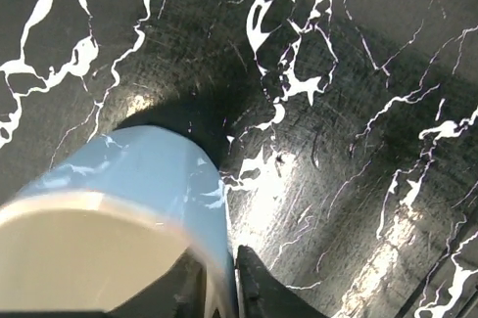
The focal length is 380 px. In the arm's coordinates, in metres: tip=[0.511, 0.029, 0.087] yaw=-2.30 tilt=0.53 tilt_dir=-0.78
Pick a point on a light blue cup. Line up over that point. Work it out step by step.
Light blue cup: at (54, 264)
Going straight down, the gripper lands at: (223, 248)
Gap right in the image: about -0.059 m
Gap up in the image: about 0.001 m
Image right, in the arm's axes = (cos(yaw), sin(yaw)) = (cos(-2.30), sin(-2.30)) = (-0.666, -0.746)
Image up, in the arm's axes = (-sin(yaw), cos(yaw)) = (0.746, -0.666)
Move = gap right * image right + gap up * image up = -0.059 * (-0.666, -0.746) + 0.001 * (0.746, -0.666) = (0.040, 0.043) m
New position = tip + move = (0.511, 0.029) + (0.040, 0.043) = (0.551, 0.072) m
Distance to move = sqrt(0.040^2 + 0.043^2) = 0.059 m
Lined up to begin with (within 0.02 m)? 0.059 >= 0.02, so no
